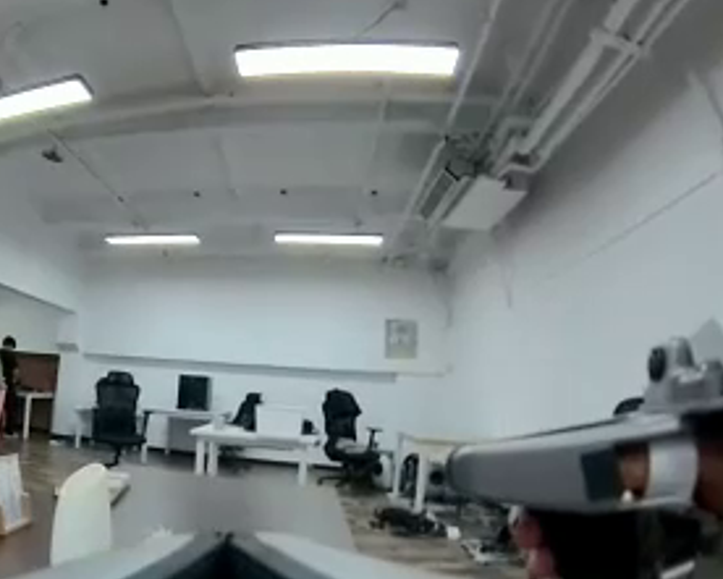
From the look of it, the vase at x=79, y=512 is 30 cm from the camera.
The distance from the camera to the spot at x=218, y=279 is 529 cm.
The spot at x=556, y=184 sits 339 cm from the camera.
The straight-line distance between the spot at x=354, y=113 and the vase at x=79, y=512 is 334 cm.
